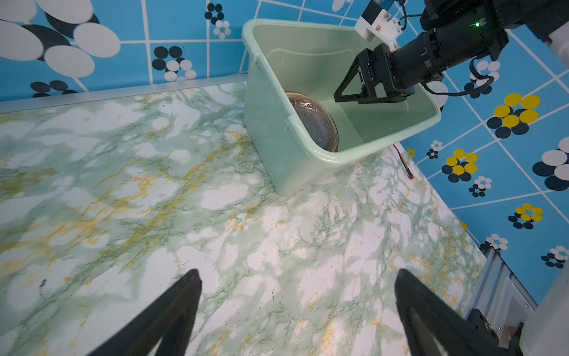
gripper-frame offset to the pale green plastic bin at (301, 55)? Use centimetres. A rough figure will do. Write numbers in words.
=> one centimetre to the right / ten centimetres up / thirty-eight centimetres forward
